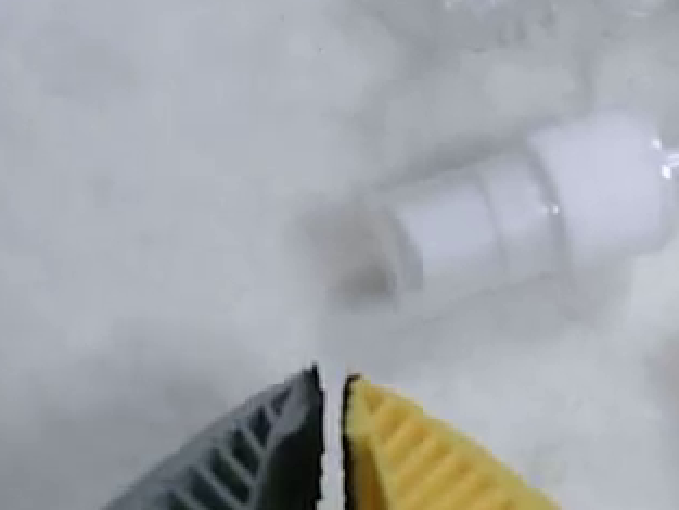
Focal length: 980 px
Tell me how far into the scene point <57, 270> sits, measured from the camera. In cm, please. 18 cm
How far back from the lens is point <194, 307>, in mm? 171 mm
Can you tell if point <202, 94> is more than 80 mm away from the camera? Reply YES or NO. YES
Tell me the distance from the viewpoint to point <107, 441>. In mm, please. 167 mm
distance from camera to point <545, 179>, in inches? 6 in
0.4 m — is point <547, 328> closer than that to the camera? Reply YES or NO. YES
